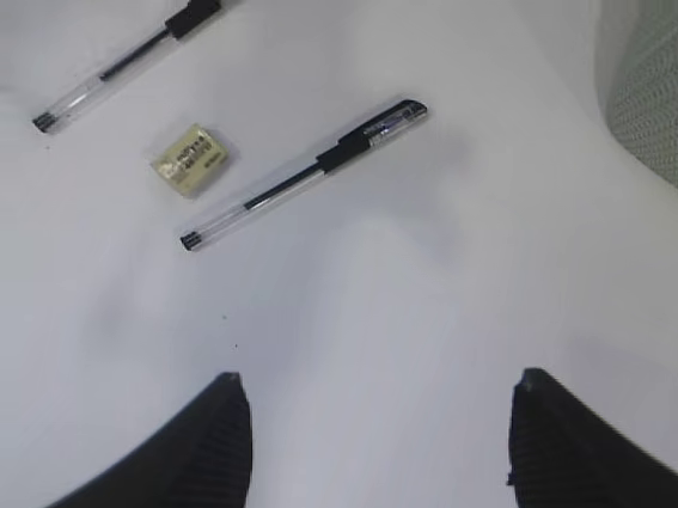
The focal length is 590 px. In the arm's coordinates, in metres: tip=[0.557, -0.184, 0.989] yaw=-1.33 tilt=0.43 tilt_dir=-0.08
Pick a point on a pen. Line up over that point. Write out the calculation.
Pen: at (410, 112)
Where the gripper would land: (319, 303)
Offset right in the picture ≈ 0.051 m
Offset up in the picture ≈ 0.106 m
Picture right, in the arm's axes = (cos(yaw), sin(yaw)) = (cos(-1.33), sin(-1.33)) = (0.238, -0.971)
Picture up, in the arm's axes = (-sin(yaw), cos(yaw)) = (0.971, 0.238)
Move = offset right · picture right + offset up · picture up = 0.051 · (0.238, -0.971) + 0.106 · (0.971, 0.238) = (0.115, -0.024) m
Target = tip + move = (0.557, -0.184) + (0.115, -0.024) = (0.672, -0.208) m
Length of the move = √(0.115² + (-0.024)²) = 0.117 m
Lined up to begin with (within 0.02 m)? 0.117 ≥ 0.02, so no
